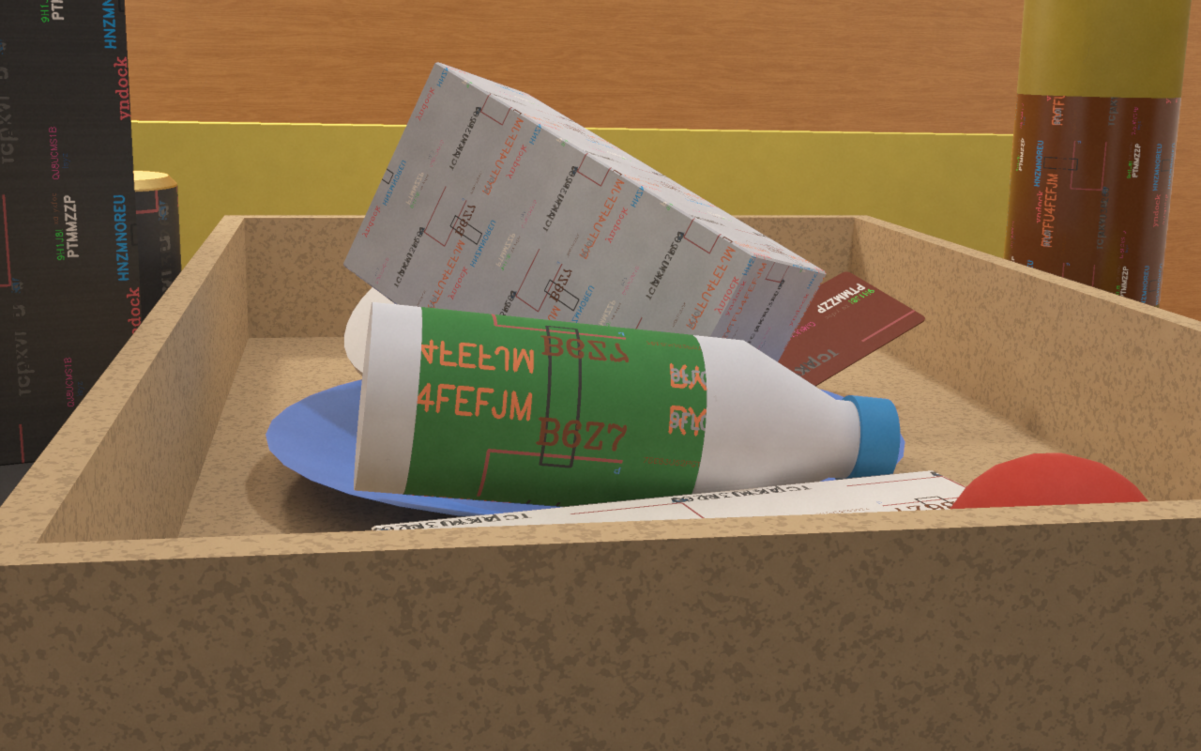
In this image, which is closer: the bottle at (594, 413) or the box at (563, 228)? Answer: The bottle
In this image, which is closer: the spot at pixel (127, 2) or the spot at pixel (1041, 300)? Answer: The spot at pixel (1041, 300)
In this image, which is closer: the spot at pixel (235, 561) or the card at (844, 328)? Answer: The spot at pixel (235, 561)
